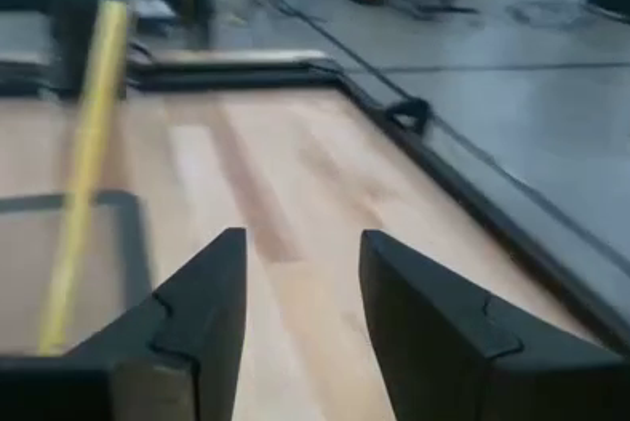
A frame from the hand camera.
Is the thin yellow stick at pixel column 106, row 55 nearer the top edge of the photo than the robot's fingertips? Yes.
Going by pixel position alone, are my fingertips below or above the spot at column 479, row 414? The fingertips appear above the spot at column 479, row 414 in the image.
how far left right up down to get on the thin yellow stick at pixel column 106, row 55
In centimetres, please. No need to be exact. Move the gripper 7 cm left and 2 cm up.
